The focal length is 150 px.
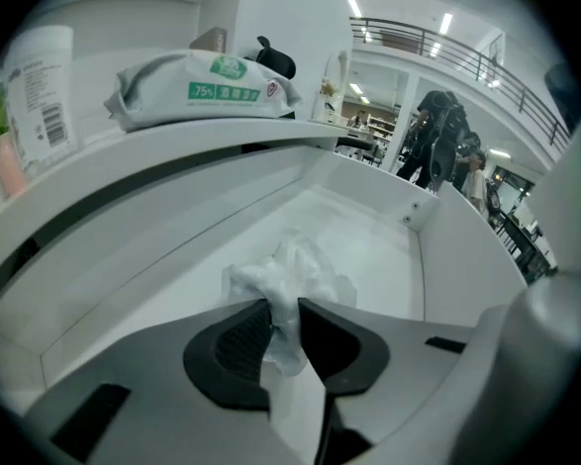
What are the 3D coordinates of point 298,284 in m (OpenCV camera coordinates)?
(0.006, 0.038, 0.105)

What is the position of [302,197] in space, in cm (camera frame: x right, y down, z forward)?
(2.2, -6.6, 27.4)

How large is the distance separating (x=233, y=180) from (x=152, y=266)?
0.139 meters

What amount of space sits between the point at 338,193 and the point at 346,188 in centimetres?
2.2

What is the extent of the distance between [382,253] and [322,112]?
1.352 m

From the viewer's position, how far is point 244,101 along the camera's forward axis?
0.099m

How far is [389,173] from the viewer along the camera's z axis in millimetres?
242

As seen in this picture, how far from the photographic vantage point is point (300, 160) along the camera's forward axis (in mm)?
299

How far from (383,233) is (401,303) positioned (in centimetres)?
12.1

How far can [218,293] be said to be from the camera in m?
0.123

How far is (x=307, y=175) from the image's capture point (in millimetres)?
330

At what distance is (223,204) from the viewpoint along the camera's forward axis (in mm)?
183

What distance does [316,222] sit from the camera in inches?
8.77

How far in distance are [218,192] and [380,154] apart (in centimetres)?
372.6

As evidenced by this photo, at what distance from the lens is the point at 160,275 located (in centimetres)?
12.0

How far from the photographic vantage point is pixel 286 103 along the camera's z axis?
149 millimetres

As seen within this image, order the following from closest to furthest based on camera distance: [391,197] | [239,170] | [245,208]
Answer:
[239,170] → [245,208] → [391,197]

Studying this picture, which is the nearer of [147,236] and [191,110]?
[191,110]

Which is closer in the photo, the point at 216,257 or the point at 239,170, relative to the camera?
the point at 216,257

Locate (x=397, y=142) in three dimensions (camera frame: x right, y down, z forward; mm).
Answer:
(2216, -1824, 2437)

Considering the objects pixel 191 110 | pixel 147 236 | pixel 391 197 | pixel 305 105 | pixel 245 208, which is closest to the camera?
pixel 191 110

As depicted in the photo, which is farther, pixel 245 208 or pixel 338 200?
pixel 338 200

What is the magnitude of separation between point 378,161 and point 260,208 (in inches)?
147.29
